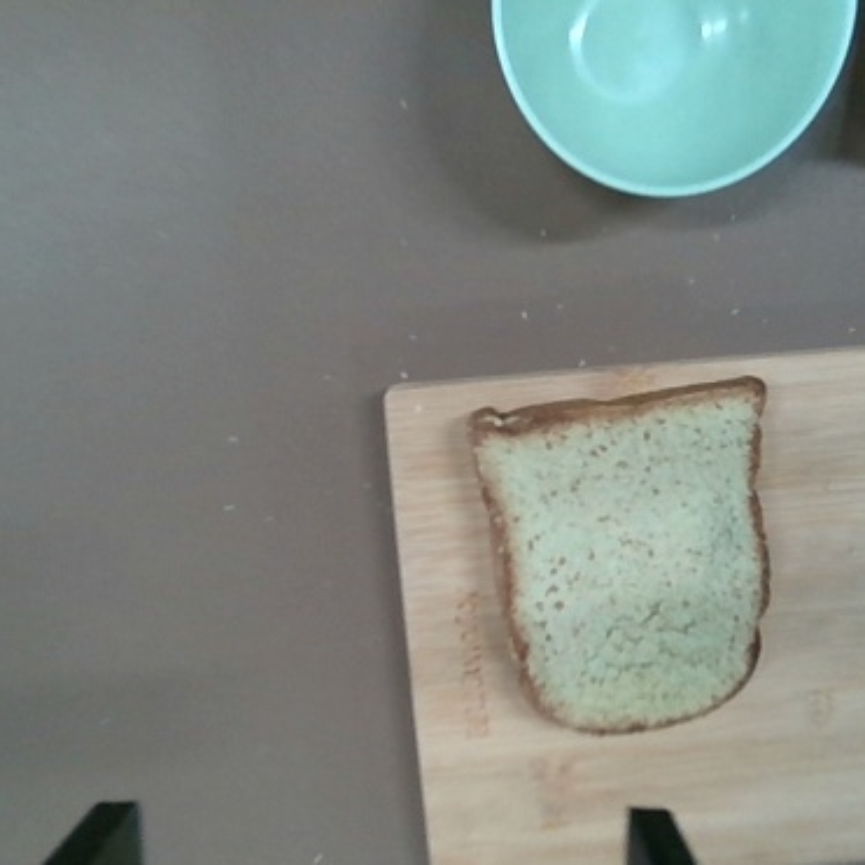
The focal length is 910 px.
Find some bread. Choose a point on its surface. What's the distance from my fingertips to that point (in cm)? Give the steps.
Where the fingertips would meet: pixel (391, 835), depth ~ 16.4 cm
Bread: pixel (623, 509), depth ~ 36.0 cm
Ahead = object depth - fingertip depth = 36.0 - 16.4 = 19.6 cm
Right of the fingertips ~ 8.0 cm
Down from the fingertips ~ -5.9 cm
Straight-line distance = sqrt(ahead**2 + right**2 + down**2) = sqrt(19.6**2 + 8.0**2 + (-5.9)**2) = 22.0 cm
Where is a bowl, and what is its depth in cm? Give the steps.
Pixel: (665, 66)
Edge pixels: (504, 69), (838, 69)
Apparent size = 838 - 504 = 334 px
Physical size ~ 11.0 cm
Distance from the camera = focal length * physical size / apparent size = 910 * 11.0 / 334 = 30.0 cm
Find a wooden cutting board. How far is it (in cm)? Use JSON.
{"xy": [814, 770], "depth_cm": 40.8}
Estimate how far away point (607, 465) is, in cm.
35.5
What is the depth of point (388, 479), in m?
0.381
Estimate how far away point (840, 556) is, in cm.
38.3
